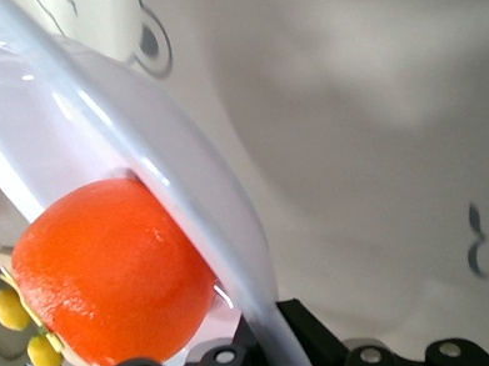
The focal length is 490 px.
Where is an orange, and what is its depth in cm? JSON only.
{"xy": [108, 271], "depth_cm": 14.5}
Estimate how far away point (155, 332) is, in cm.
14.8
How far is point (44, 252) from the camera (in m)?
0.15
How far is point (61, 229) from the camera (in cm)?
15.4
